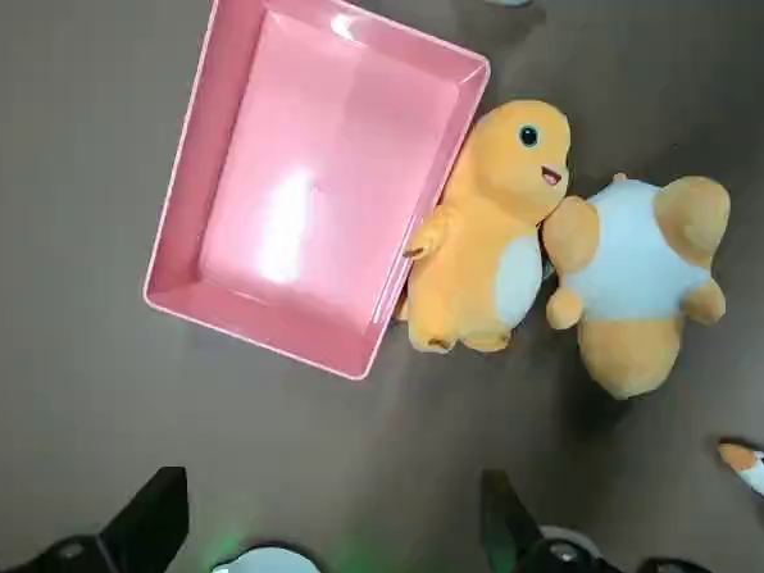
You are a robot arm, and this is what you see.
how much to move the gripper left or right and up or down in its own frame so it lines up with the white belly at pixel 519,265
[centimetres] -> right: 14.5 centimetres, then up: 5.7 centimetres
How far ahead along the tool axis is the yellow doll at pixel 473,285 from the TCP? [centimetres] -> 29.9 centimetres
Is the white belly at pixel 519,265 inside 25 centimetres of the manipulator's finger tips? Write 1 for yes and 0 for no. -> 0
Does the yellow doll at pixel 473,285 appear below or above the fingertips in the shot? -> above
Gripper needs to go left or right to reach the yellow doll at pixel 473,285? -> right
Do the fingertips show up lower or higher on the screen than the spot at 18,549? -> higher
